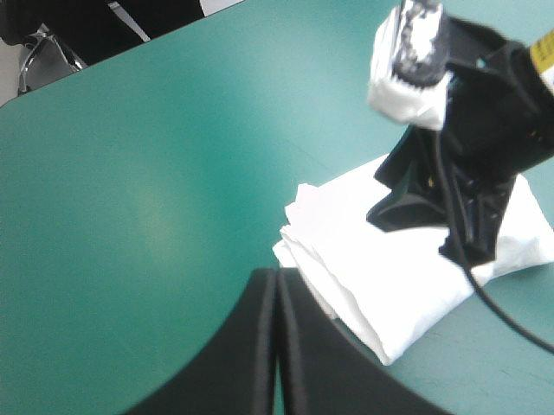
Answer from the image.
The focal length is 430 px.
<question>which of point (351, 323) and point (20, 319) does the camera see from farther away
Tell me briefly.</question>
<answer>That's point (20, 319).</answer>
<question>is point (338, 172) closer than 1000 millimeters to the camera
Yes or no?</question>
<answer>yes</answer>
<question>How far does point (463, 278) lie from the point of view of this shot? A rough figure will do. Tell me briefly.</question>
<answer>Depth: 407 millimeters.</answer>
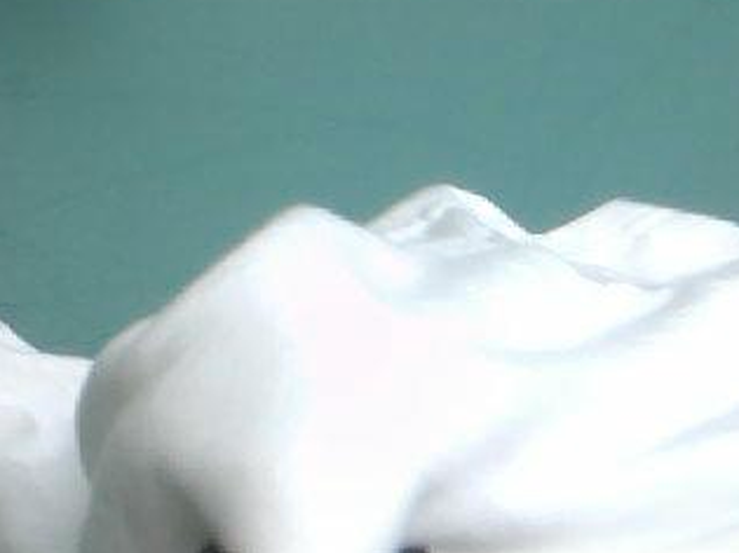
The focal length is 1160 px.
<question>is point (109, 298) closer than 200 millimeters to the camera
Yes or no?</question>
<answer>no</answer>
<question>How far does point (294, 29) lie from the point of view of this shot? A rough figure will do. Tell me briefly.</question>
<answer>Depth: 413 millimeters.</answer>
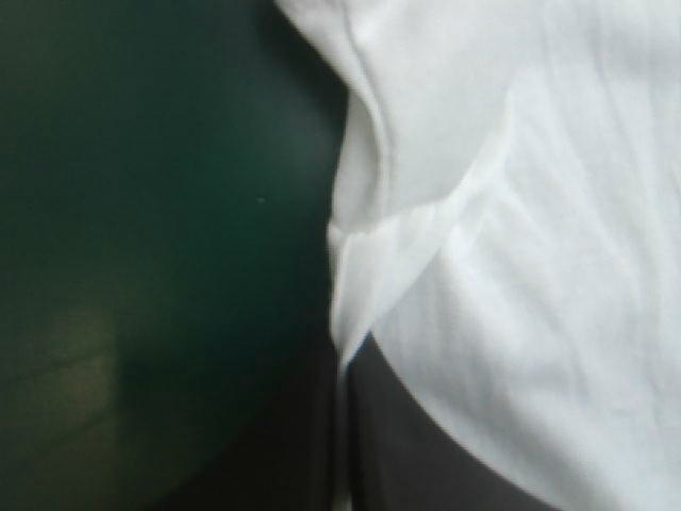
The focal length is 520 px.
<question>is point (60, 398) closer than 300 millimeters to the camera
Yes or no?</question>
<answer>yes</answer>
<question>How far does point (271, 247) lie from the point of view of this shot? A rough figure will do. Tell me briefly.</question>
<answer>Depth: 122 millimeters.</answer>
